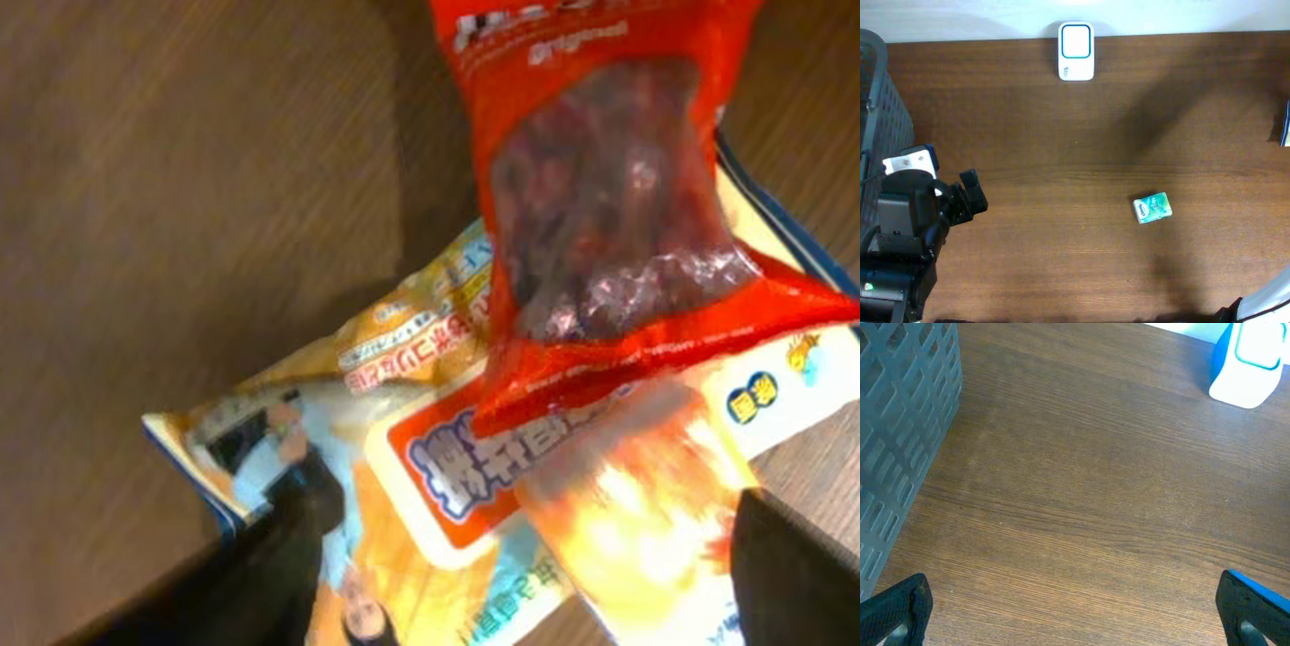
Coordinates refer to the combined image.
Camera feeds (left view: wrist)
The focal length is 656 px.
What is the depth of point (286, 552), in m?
0.078
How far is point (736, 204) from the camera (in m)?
0.208
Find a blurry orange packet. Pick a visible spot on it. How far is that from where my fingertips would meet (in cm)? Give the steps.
Where the fingertips would meet: pixel (520, 521), depth ≈ 9.5 cm
Blurry orange packet: pixel (633, 505), depth ≈ 15.8 cm
Ahead = object depth − fingertip depth = 15.8 − 9.5 = 6.3 cm
Right of the fingertips ≈ 2.7 cm
Down from the fingertips ≈ 2.0 cm
Straight-line distance = √(ahead² + right² + down²) = √(6.3² + 2.7² + 2.0²) = 7.1 cm
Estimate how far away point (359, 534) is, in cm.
18.7
